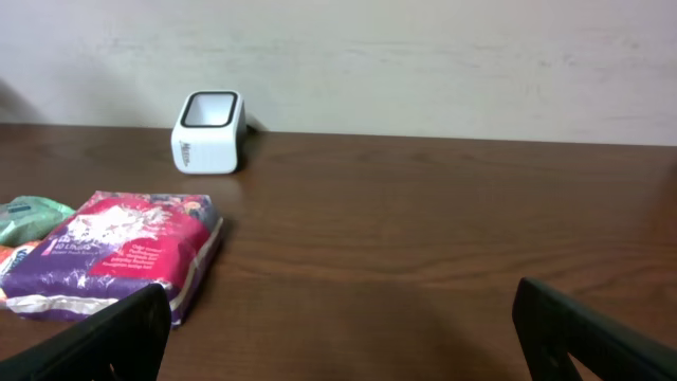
### Relative to the gripper, how far over to the left or right is the teal packet in meters? Return JSON. Use signs: + is right.
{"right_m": -0.304}

### What forward advance puts the fingertips level with the teal packet in meters? Return JSON.
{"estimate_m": 0.223}

